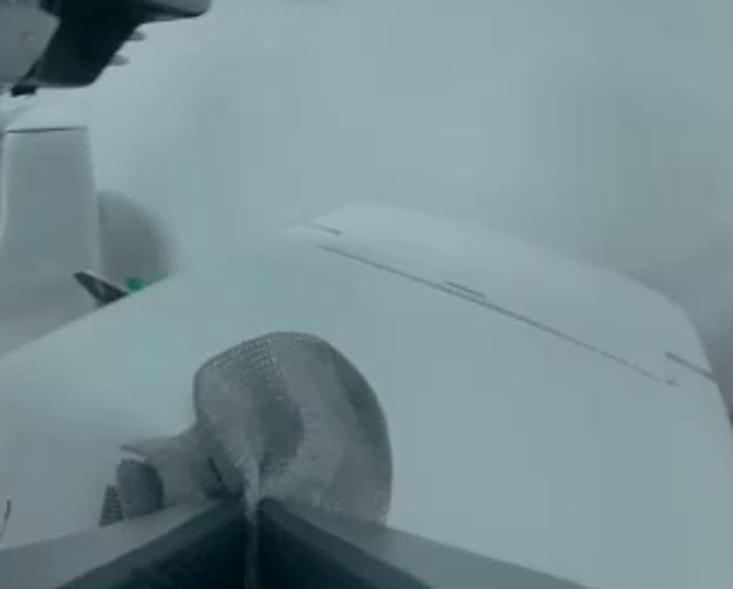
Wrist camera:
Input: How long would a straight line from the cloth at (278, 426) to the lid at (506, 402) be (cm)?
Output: Just about 13.4 cm.
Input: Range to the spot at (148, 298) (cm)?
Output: Close to 22.0 cm.
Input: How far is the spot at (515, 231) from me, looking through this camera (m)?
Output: Maybe 0.529 m.
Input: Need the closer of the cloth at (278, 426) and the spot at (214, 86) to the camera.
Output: The nearer one is the cloth at (278, 426).
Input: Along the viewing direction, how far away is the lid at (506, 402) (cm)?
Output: Somewhere near 19.5 cm.
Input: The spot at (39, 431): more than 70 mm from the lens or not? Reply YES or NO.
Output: YES
